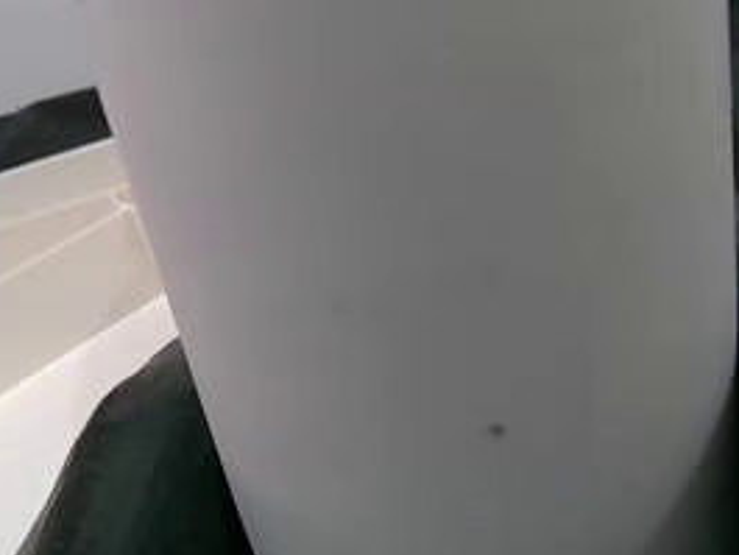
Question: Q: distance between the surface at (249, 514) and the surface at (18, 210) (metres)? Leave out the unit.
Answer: 0.317

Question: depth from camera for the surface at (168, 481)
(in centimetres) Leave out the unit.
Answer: 6.8

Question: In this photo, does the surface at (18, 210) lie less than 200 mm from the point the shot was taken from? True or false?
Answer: false

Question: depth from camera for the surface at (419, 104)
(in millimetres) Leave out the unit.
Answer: 55

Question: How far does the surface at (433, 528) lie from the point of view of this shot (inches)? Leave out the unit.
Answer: 2.5

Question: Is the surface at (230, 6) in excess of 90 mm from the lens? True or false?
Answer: false

